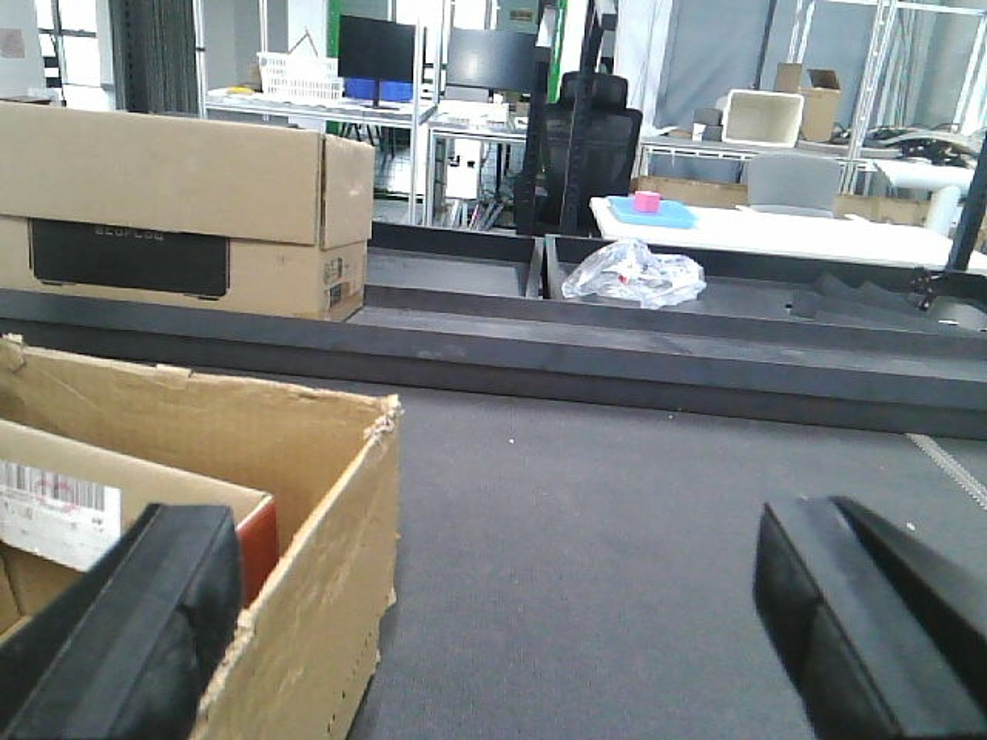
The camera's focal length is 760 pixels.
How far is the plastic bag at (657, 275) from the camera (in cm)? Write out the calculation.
Real span ≈ 27.4 cm
Edges: (578, 266), (704, 281)
Span in the image = √((704 − 578)² + (281 − 266)²) = 127 px
Distance = focal length × real span / span in the image = 760 × 27.4 / 127 = 164.0 cm
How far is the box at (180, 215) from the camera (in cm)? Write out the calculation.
Real span ≈ 23.2 cm
Edges: (172, 304), (190, 119)
Span in the image = √((190 − 172)² + (304 − 119)²) = 186 px
Distance = focal length × real span / span in the image = 760 × 23.2 / 186 = 94.8 cm
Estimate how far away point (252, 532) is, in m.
0.385
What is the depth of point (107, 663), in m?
0.072
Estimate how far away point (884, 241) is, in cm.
227.1
